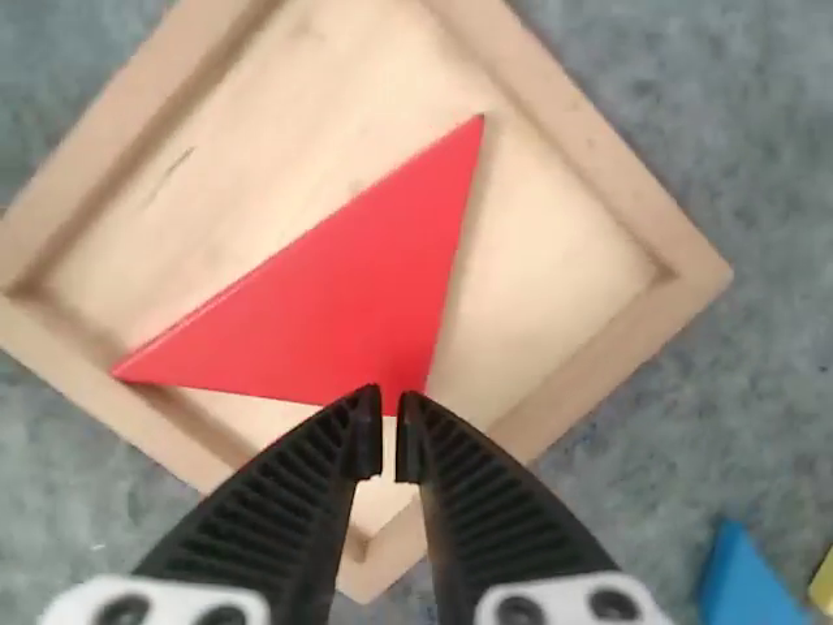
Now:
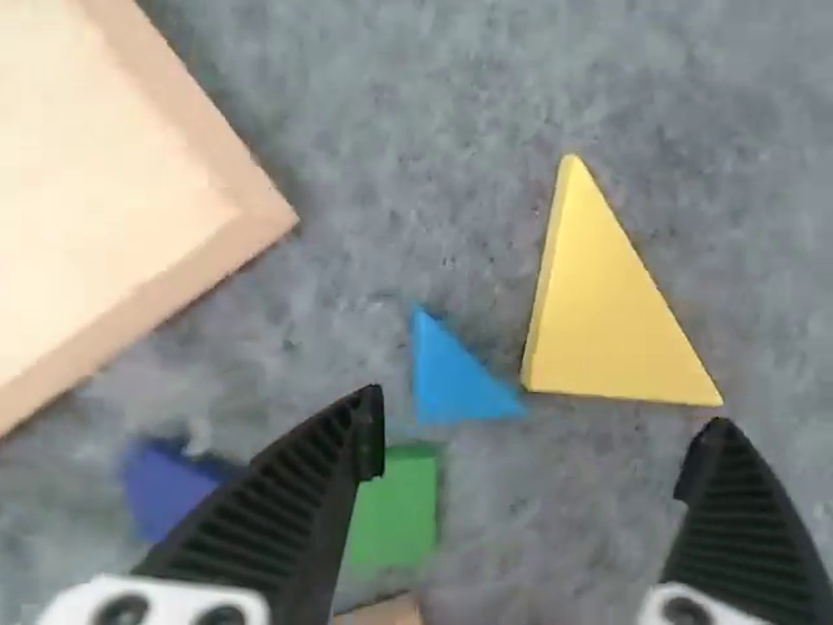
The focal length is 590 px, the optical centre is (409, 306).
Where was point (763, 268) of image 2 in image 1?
out of view
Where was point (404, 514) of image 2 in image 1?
out of view
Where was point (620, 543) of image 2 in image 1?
out of view
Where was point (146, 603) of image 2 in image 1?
on the gripper
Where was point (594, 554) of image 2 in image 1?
out of view
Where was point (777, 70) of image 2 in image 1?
out of view
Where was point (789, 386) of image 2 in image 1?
out of view
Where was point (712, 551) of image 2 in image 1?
on the gripper
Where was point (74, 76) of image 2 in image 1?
[471, 290]
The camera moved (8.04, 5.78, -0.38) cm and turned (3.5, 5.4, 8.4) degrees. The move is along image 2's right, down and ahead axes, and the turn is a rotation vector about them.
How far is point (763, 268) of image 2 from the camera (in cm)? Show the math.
Match in image 1: out of view, so can't triangulate
Depth ≈ 19.4 cm
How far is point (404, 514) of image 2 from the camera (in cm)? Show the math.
Match in image 1: out of view, so can't triangulate
Depth ≈ 18.0 cm
